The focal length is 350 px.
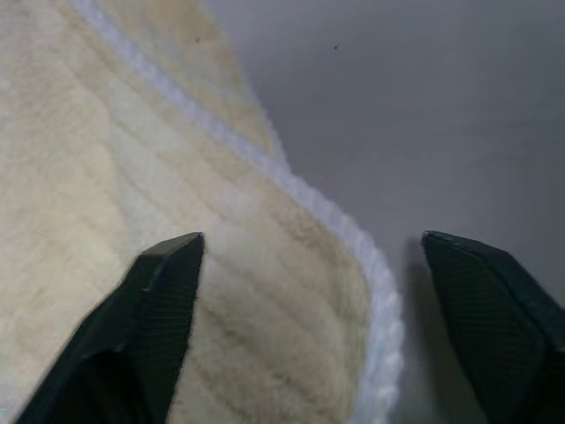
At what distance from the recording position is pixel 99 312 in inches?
2.49

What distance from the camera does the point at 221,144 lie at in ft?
0.379

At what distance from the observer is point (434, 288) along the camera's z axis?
95 millimetres

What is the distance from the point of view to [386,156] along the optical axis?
122mm

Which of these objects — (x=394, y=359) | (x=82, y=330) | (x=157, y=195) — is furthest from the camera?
(x=157, y=195)

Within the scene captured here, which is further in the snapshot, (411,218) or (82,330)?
(411,218)

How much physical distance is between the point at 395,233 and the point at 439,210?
17 mm

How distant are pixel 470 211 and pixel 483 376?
4.9cm

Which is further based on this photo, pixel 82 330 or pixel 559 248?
pixel 559 248

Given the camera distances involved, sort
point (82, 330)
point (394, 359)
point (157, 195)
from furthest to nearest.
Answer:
point (157, 195) → point (394, 359) → point (82, 330)

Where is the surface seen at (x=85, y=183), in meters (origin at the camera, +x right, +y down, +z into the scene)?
(-0.065, -0.010, 0.114)

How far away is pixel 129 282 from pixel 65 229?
58 millimetres

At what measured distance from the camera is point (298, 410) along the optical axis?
0.266 ft

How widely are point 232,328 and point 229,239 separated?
2.6 cm

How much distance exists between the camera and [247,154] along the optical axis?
4.50 inches

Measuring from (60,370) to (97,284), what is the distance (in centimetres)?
4.7

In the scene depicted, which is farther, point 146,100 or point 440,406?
point 146,100

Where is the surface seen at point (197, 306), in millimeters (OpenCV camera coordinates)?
(-24, 26, 98)

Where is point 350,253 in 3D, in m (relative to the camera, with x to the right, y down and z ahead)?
(0.019, 0.011, 0.095)

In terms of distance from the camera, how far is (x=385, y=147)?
124 mm

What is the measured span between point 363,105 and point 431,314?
8.6 centimetres

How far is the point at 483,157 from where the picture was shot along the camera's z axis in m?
0.113

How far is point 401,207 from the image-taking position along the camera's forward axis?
0.108 metres
